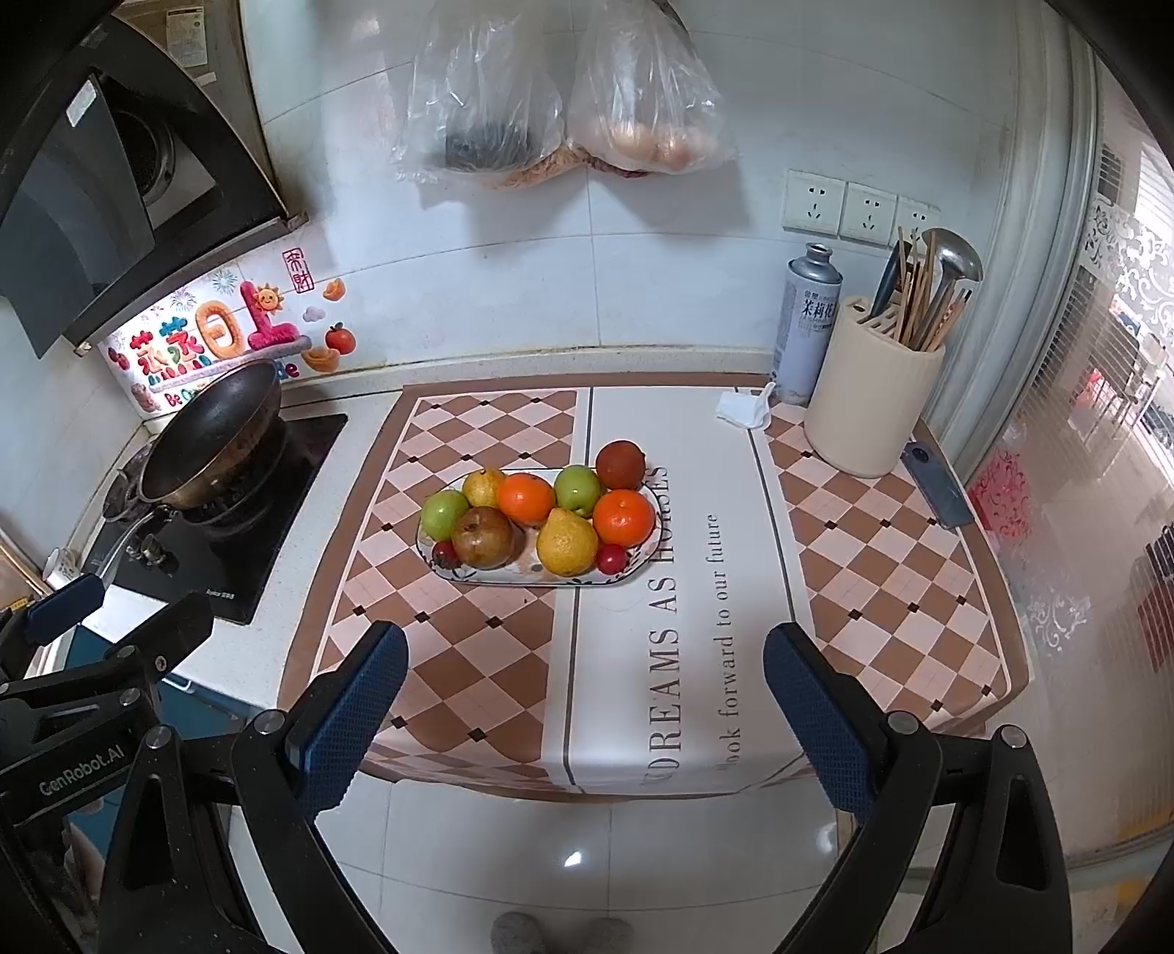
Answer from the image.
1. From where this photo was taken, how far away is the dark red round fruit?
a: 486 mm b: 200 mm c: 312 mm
a: 486 mm
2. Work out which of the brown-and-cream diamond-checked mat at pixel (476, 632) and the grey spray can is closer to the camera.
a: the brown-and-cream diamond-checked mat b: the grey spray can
a: the brown-and-cream diamond-checked mat
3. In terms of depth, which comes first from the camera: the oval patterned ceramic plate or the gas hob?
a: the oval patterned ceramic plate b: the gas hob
a: the oval patterned ceramic plate
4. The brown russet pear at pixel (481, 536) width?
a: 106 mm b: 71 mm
b: 71 mm
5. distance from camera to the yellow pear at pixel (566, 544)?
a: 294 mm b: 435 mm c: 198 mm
b: 435 mm
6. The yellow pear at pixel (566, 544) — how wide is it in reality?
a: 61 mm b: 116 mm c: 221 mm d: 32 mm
a: 61 mm
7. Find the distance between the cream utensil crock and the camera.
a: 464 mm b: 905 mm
a: 464 mm
